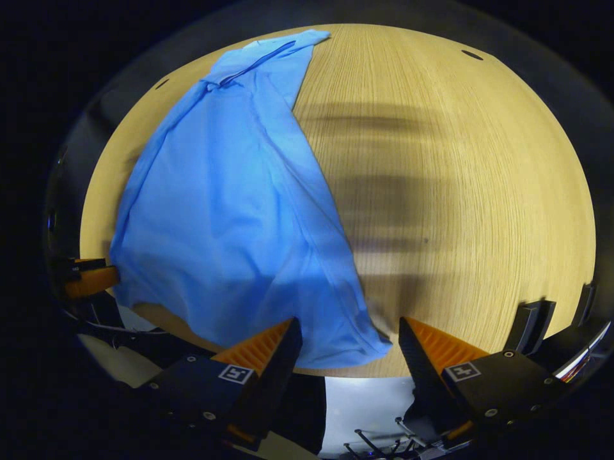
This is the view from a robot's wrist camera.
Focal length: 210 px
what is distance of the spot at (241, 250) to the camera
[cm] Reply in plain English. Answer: In camera coordinates, the spot at (241, 250) has a depth of 15.8 centimetres.
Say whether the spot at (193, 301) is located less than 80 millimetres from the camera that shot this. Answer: no
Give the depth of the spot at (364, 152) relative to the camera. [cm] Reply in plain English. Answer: The distance from the camera to the spot at (364, 152) is 15.2 centimetres.
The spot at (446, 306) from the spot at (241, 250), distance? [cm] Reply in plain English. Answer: The distance of the spot at (446, 306) from the spot at (241, 250) is about 16.7 centimetres.
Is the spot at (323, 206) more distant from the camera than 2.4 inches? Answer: yes
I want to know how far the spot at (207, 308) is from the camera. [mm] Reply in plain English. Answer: Measured from the camera, the spot at (207, 308) is 160 millimetres away.
